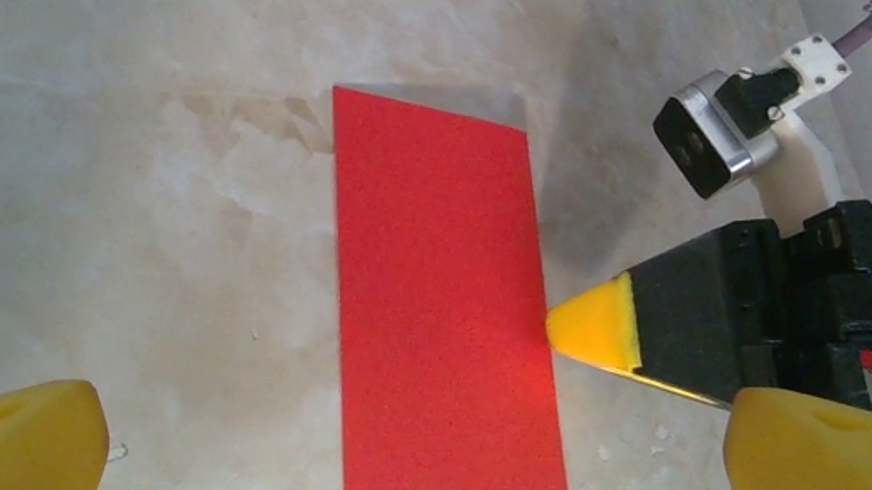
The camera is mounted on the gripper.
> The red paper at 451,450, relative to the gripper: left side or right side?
Right.
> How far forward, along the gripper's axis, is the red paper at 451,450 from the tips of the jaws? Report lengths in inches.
About 3.7 inches.
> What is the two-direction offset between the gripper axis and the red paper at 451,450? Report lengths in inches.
Right: 0.5 inches and down: 4.5 inches.
